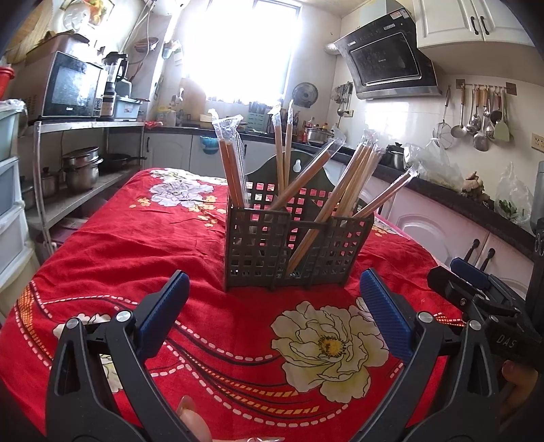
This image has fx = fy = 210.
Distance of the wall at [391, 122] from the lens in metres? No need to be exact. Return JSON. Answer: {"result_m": 1.28}
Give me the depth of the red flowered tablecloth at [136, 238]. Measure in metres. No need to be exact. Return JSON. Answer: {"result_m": 0.27}
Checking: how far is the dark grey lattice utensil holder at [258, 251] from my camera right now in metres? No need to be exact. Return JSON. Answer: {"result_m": 0.23}
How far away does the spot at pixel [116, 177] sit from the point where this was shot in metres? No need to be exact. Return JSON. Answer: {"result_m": 1.04}
